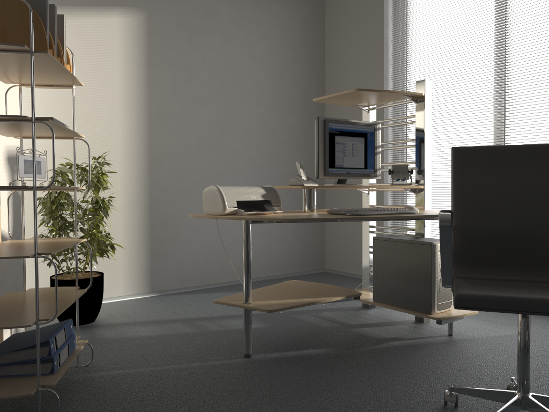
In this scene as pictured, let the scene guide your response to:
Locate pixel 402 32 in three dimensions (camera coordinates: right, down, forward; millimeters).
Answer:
(1151, -1561, 4280)

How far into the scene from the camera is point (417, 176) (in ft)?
10.1

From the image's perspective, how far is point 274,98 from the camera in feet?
15.2

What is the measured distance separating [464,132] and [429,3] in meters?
1.19

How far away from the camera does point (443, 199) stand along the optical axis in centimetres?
398

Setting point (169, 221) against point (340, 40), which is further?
point (340, 40)

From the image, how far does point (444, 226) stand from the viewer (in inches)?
64.4

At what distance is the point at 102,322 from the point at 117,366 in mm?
874

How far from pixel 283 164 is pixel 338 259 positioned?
1144mm

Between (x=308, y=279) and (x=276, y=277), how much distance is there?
0.31 meters

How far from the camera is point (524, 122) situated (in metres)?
3.55

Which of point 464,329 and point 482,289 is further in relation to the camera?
point 464,329

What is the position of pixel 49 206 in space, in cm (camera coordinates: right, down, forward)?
(-137, 0, 289)

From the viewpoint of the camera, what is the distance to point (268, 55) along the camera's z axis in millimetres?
4591

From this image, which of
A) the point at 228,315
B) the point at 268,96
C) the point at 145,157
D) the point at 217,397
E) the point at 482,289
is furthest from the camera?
the point at 268,96

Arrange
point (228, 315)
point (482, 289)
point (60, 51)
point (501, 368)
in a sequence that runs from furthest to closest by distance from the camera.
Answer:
point (228, 315) → point (501, 368) → point (60, 51) → point (482, 289)

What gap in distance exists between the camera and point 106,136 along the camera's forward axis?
12.1 ft

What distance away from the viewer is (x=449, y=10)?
404cm

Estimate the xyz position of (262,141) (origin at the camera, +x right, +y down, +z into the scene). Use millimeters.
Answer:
(-116, -616, 4570)

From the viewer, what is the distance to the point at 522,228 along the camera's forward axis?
186 centimetres

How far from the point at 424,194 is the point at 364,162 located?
44 cm

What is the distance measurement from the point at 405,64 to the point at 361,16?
0.67m
